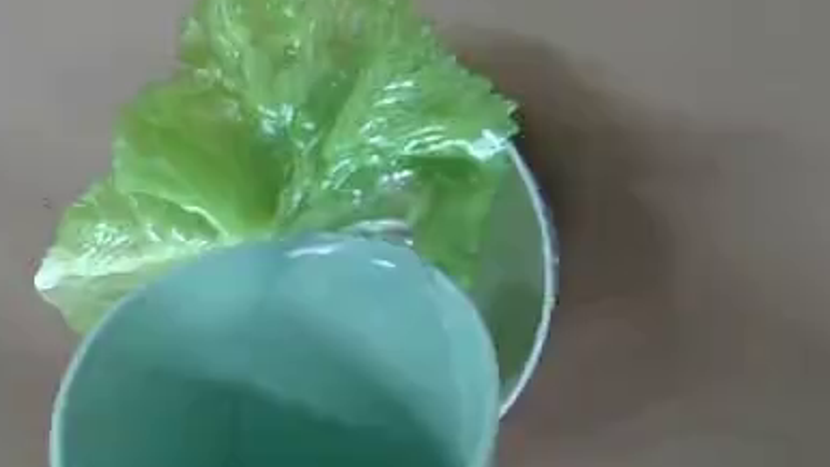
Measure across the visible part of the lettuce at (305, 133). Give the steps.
Real size: about 11.2 cm
Endpoints: (112, 150), (514, 115)
Size in the image = sqrt((514 - 112)^2 + (150 - 115)^2) = 404 px
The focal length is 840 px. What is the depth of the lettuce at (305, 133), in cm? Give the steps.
Distance from the camera = focal length * real size / size in the image = 840 * 11.2 / 404 = 23.3 cm
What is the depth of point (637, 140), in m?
0.245
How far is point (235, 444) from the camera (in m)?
0.165
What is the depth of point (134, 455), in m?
0.144
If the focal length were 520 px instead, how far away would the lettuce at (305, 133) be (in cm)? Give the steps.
Distance from the camera = focal length * real size / size in the image = 520 * 11.2 / 404 = 14.4 cm
